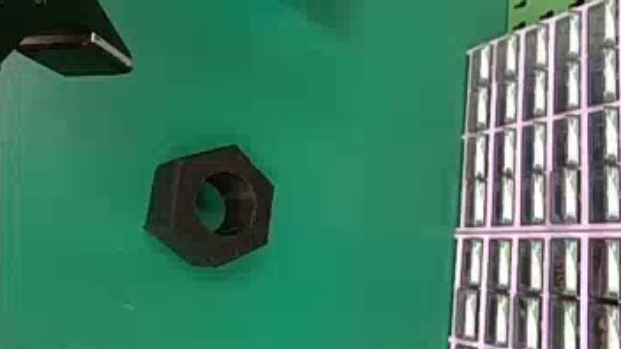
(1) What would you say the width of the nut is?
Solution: 95mm
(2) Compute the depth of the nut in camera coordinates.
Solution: 266mm
